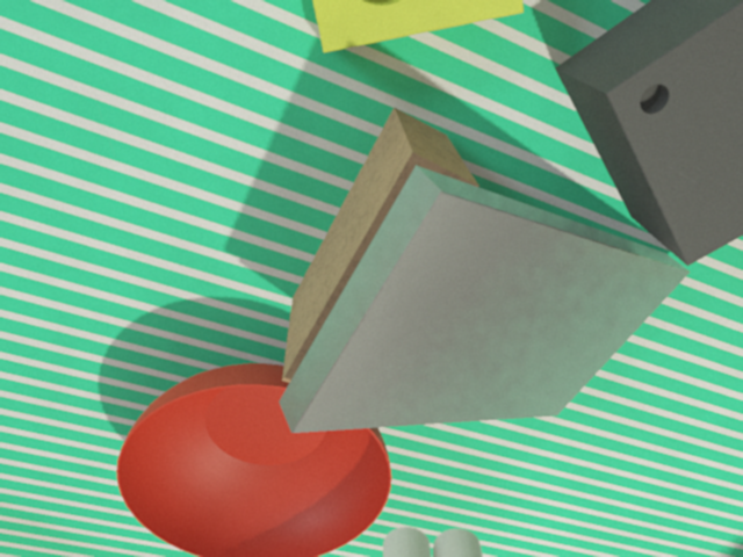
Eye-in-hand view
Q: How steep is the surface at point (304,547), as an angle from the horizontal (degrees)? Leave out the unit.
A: 83
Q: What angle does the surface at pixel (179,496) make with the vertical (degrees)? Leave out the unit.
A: 36
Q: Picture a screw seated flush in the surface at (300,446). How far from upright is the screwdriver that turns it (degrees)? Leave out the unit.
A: 0
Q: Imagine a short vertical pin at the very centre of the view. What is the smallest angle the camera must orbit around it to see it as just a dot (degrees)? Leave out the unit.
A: 31
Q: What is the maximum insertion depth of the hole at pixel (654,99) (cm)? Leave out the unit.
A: 0.8
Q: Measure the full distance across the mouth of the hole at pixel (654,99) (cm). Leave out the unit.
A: 1.2
